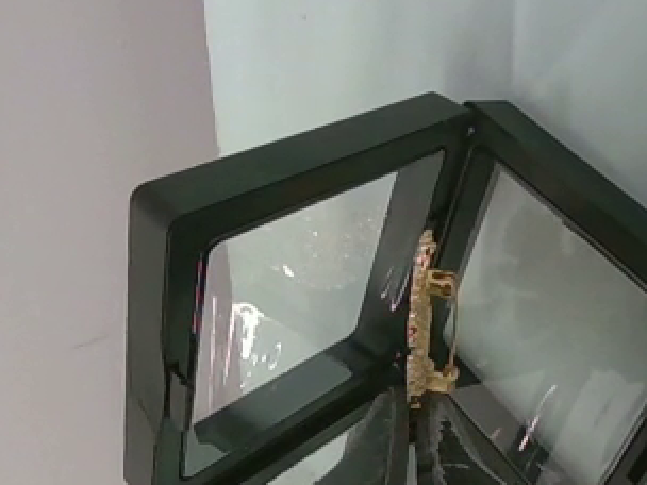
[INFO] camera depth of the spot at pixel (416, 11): 7 inches
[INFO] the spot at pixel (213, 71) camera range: 11 inches
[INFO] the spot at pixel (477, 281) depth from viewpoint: 7 inches
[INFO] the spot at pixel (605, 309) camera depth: 6 inches
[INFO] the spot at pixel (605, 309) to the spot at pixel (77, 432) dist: 9 inches
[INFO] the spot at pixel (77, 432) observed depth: 12 inches
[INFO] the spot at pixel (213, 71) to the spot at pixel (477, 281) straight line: 5 inches
